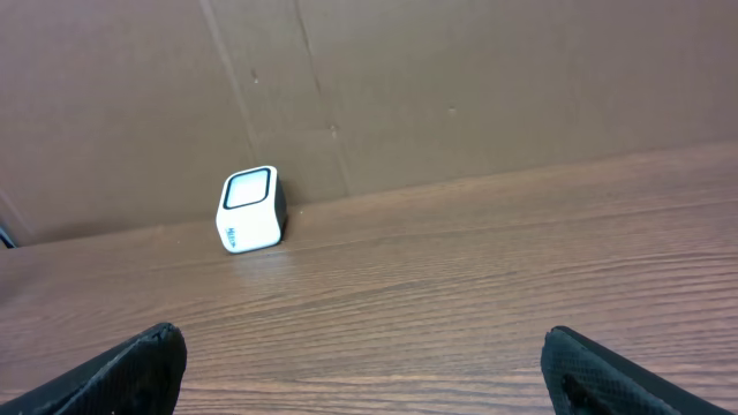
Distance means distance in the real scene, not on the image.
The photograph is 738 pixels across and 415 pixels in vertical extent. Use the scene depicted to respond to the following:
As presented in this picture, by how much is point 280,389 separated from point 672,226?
1.376ft

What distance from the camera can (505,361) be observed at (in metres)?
0.289

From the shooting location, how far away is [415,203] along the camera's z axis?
568 millimetres

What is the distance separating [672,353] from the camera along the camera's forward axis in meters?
0.263

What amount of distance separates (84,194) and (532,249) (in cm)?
83.5

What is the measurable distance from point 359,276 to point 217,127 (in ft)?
1.265

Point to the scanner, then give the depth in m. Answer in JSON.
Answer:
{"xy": [249, 208], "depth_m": 0.537}

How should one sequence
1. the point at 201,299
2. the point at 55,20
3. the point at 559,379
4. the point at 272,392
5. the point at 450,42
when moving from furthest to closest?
the point at 55,20
the point at 450,42
the point at 201,299
the point at 272,392
the point at 559,379

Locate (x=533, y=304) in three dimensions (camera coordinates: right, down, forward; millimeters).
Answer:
(150, 89, 334)

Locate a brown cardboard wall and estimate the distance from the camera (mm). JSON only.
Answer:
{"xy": [462, 93], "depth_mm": 550}

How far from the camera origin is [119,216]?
2.521ft

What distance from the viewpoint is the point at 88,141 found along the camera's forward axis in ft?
2.284

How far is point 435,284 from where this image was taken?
1.283 feet

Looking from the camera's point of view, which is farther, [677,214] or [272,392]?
[677,214]

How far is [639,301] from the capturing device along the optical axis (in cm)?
30.9

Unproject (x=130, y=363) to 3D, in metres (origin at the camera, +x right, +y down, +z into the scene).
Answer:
(-0.047, 0.032, 0.074)

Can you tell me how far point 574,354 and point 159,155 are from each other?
747mm

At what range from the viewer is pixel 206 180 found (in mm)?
691

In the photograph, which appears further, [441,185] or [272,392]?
[441,185]
